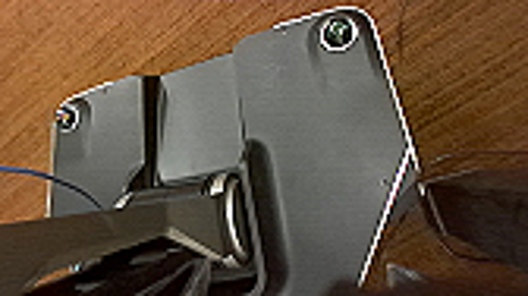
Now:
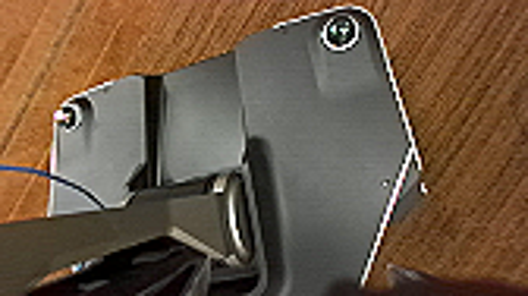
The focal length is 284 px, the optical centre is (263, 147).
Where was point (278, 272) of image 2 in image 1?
[276, 272]
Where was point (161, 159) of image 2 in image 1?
[160, 159]
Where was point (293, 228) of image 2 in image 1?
[291, 228]
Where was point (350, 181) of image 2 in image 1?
[348, 181]
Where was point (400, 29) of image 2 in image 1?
[399, 30]
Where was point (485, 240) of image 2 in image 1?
hidden
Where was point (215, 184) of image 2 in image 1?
[213, 184]
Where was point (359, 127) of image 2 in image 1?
[357, 127]
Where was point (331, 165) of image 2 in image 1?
[329, 165]
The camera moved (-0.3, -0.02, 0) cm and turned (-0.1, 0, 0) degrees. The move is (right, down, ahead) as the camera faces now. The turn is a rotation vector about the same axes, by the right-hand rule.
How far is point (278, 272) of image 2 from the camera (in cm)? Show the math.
Same point in image 1: (276, 272)
Lens distortion: small
With the camera's turn undone = (276, 272) rotated by (0.1, 0, 0) degrees = (276, 271)
Shift in x = 276 - 278 = -2 px, too small to triangulate
Depth ~ 39.7 cm
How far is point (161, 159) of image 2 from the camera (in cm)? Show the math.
Same point in image 1: (160, 159)
Lens distortion: small
With the camera's turn undone = (160, 159) rotated by (0.1, 0, 0) degrees = (160, 159)
Shift in x = 160 - 161 = -1 px, too small to triangulate
Depth ~ 52.7 cm
